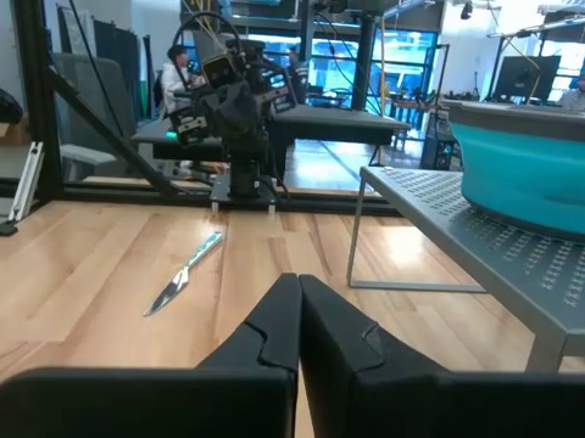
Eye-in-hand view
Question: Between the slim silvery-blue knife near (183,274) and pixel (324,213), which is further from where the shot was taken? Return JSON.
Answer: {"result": "pixel (324,213)"}

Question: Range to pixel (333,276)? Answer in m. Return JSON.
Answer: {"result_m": 0.534}

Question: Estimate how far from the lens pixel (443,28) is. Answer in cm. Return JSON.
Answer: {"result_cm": 432.7}

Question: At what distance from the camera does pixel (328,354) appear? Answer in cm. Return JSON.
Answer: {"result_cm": 7.1}

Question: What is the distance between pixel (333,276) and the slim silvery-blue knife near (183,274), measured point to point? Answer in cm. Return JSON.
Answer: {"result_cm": 19.7}

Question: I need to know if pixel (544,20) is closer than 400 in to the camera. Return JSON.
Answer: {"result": true}

